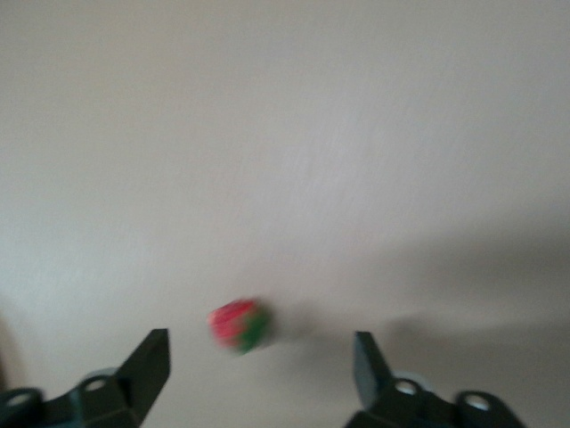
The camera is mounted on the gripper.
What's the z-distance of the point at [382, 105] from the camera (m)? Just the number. 0.188
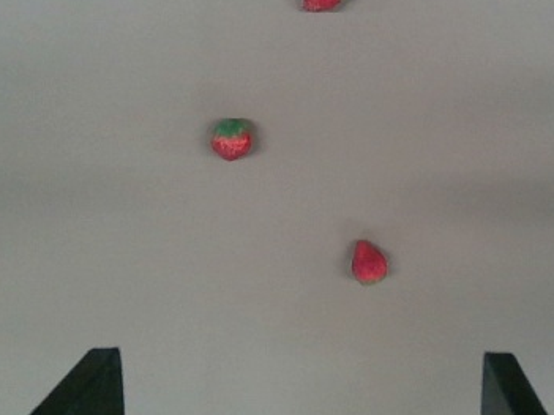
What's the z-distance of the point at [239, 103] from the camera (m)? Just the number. 0.511
